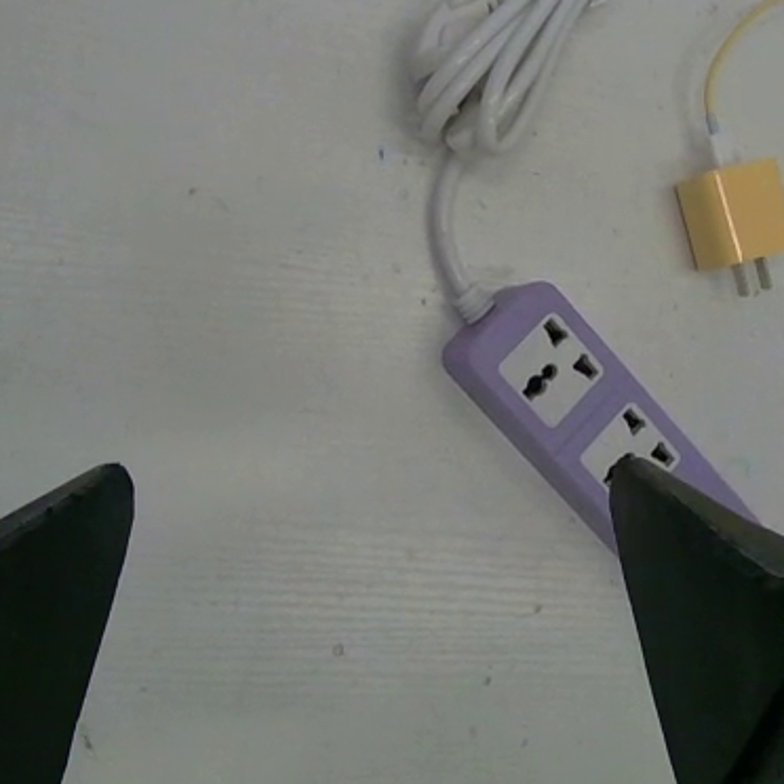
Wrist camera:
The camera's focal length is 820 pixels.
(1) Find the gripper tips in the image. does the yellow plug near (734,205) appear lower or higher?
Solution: In the image, the yellow plug near (734,205) appears higher than the gripper tips.
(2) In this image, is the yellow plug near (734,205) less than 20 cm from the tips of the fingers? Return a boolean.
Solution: false
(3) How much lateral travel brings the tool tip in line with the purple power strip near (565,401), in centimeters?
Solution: 6.7 cm right.
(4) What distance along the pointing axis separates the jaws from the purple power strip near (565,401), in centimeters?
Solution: About 11.5 cm, forward only.
